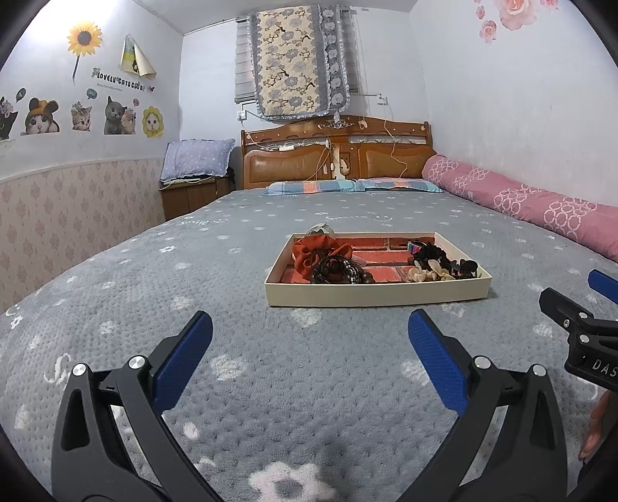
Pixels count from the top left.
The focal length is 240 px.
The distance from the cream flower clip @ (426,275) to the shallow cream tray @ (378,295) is 102mm.
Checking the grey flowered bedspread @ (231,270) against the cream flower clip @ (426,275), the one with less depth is the cream flower clip.
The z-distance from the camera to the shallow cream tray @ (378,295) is 293mm.
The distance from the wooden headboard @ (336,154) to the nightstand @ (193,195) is 1272mm.
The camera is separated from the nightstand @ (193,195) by 1826mm.
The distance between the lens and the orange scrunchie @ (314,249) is 387mm.
